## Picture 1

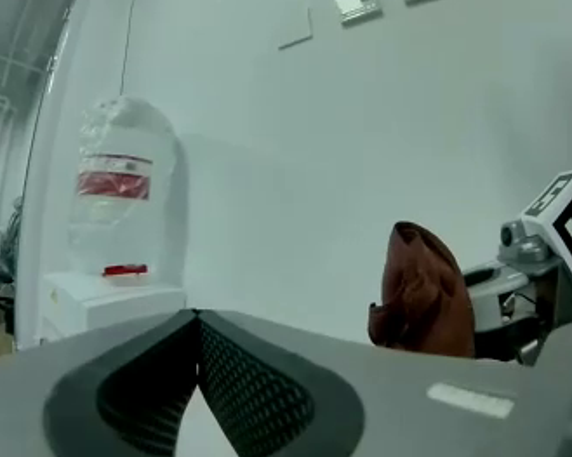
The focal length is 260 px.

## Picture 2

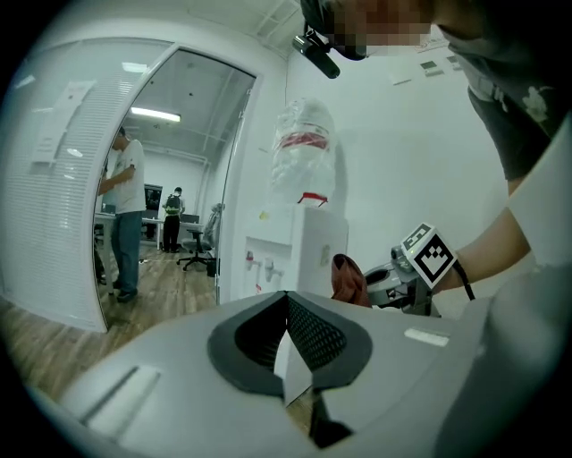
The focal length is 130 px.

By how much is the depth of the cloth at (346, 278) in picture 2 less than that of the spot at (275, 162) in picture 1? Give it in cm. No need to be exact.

38 centimeters

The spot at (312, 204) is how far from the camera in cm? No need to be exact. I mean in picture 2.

Roughly 45 centimeters

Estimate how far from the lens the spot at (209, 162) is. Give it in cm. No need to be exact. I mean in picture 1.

Roughly 66 centimeters

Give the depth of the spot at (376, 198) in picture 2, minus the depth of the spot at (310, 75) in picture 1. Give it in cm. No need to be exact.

-9 centimeters

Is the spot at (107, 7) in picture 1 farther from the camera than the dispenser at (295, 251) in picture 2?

Yes

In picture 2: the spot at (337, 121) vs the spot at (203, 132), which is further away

The spot at (203, 132)

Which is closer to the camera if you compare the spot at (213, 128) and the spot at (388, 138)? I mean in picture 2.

The spot at (388, 138)

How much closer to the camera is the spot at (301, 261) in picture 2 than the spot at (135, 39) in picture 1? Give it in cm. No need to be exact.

57 centimeters

